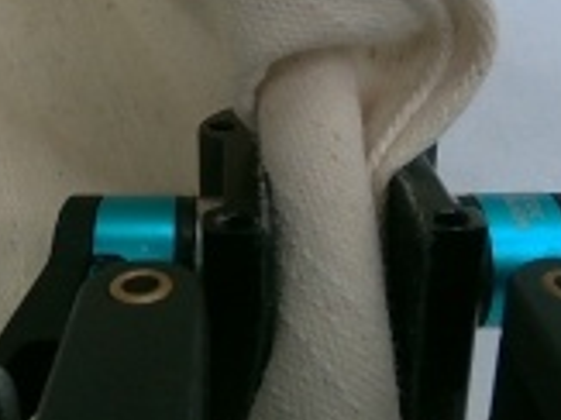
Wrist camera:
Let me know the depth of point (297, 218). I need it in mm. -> 86 mm
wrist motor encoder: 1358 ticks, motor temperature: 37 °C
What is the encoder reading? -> The wrist motor encoder reads 1358 ticks.
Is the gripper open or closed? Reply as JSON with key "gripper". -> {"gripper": "closed"}
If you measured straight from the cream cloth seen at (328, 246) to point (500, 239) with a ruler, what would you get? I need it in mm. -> 18 mm
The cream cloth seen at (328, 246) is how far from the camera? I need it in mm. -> 86 mm
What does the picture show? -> A black gripper with teal parts has a fold of cream woven fabric pinched between its jaws.
